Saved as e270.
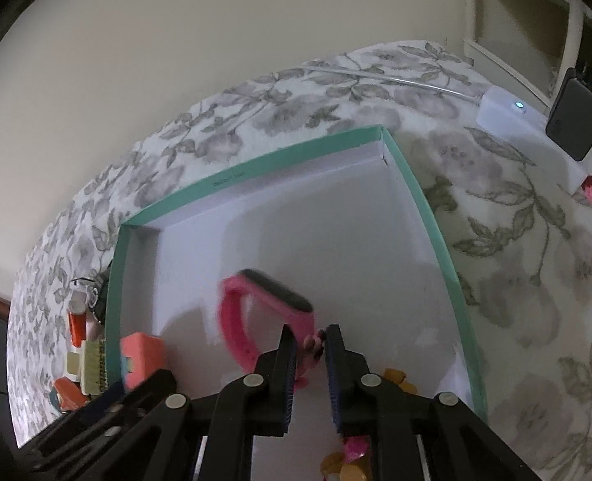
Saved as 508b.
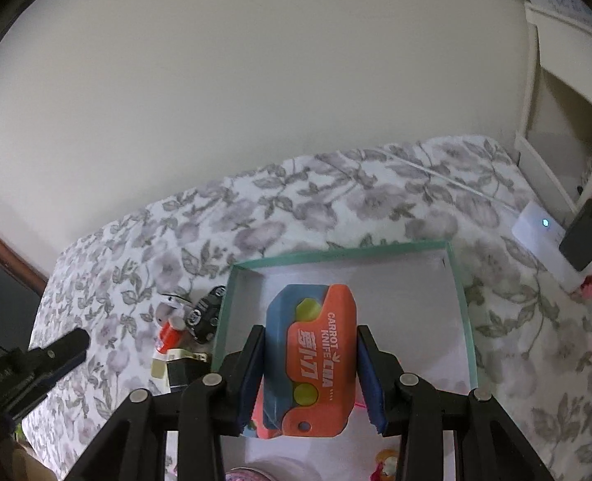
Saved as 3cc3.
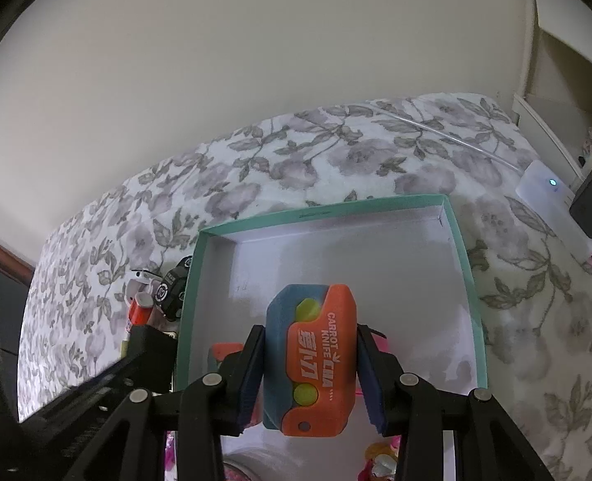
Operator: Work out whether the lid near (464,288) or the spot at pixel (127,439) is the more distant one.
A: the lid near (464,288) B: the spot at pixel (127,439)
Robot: A
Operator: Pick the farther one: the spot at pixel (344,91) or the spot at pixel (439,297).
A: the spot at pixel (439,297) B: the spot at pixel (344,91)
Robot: B
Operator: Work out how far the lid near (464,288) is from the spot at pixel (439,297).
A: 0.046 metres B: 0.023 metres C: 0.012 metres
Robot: B
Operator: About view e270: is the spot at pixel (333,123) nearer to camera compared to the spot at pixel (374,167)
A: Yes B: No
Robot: B
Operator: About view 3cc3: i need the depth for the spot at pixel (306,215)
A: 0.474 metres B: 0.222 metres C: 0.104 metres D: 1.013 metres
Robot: B
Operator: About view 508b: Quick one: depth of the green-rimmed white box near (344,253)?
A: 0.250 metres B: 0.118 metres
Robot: A
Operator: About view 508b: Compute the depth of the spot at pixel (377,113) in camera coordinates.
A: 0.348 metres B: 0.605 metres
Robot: A
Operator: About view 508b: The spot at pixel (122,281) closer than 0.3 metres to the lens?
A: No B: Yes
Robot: A
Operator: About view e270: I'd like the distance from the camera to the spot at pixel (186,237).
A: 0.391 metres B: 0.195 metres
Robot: B
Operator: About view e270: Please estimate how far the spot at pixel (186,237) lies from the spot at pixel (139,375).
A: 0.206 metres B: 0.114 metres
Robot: B
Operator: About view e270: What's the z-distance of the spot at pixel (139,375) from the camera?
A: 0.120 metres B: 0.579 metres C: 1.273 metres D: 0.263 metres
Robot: A
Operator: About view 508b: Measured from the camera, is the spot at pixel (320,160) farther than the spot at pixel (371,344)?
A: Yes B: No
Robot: A
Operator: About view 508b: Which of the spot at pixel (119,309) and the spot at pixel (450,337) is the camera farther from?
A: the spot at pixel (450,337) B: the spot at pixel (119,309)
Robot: B
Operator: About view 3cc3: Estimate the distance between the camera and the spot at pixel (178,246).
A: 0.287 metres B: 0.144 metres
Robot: A
